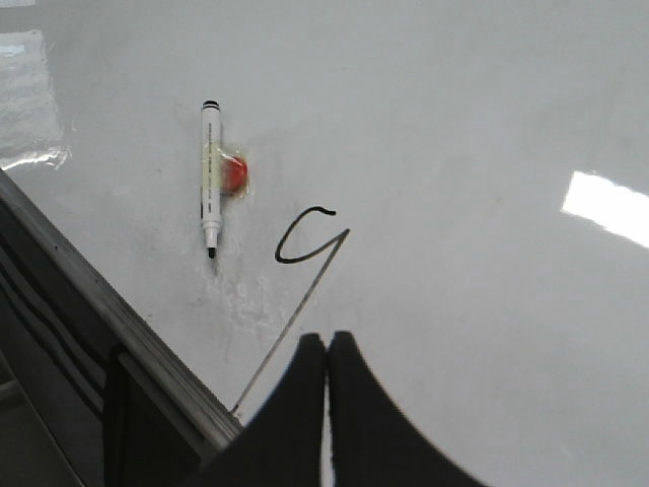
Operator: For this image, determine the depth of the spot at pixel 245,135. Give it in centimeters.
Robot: Maybe 40.8cm.
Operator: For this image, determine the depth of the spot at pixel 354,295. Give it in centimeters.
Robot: Maybe 32.3cm.
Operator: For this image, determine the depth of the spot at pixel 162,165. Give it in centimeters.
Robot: Maybe 42.7cm.
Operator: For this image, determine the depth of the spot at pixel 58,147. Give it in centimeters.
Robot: Maybe 48.6cm.
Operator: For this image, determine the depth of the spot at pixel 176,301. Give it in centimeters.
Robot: Maybe 36.9cm.
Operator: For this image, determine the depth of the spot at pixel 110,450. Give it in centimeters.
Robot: Maybe 56.8cm.
